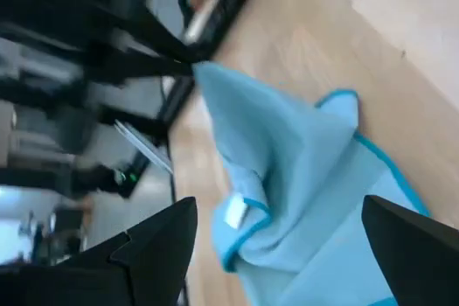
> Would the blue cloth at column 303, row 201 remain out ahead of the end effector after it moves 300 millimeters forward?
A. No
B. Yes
A.
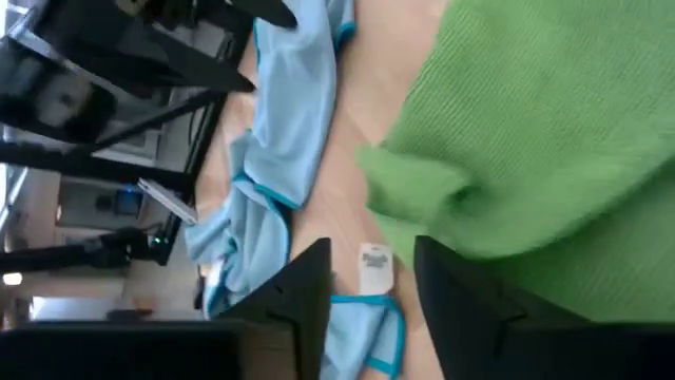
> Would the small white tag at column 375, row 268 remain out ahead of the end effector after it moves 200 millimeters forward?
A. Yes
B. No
B.
